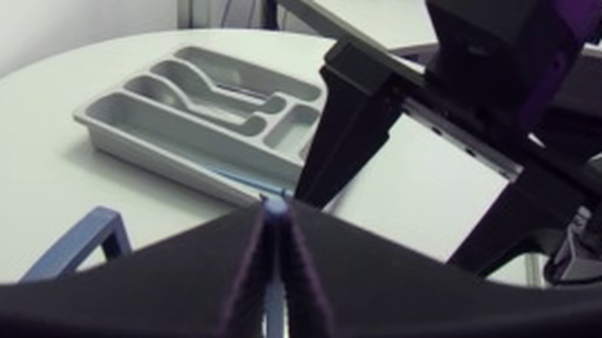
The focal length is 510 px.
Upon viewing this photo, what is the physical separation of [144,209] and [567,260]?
0.469 m

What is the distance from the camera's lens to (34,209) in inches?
21.95

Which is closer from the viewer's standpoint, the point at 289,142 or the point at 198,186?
the point at 198,186

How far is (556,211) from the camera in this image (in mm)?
185

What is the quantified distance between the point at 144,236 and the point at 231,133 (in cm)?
17.9

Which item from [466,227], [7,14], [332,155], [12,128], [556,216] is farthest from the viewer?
[7,14]

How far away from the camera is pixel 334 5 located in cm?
124.4

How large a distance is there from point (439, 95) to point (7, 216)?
1.750 ft

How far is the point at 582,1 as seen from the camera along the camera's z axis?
0.705 ft

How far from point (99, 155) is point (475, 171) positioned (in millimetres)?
529

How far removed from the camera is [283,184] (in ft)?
2.106

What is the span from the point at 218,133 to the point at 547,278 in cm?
43.4

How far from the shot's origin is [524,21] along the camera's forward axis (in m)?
0.160

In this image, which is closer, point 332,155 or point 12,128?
point 332,155

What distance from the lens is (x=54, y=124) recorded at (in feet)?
2.312

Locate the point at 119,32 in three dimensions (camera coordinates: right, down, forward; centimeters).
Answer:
(-45.1, -33.0, 116.9)

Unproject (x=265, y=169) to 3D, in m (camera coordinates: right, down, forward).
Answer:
(-0.045, 0.000, 0.646)

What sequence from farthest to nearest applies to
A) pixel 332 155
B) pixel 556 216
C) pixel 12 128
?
1. pixel 12 128
2. pixel 332 155
3. pixel 556 216

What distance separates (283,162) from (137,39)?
52.5 cm

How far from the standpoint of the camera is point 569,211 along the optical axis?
18.6cm

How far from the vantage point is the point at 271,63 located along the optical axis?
935 mm

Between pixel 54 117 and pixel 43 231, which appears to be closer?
pixel 43 231

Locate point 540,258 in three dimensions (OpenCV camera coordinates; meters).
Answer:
(0.265, 0.108, 0.519)
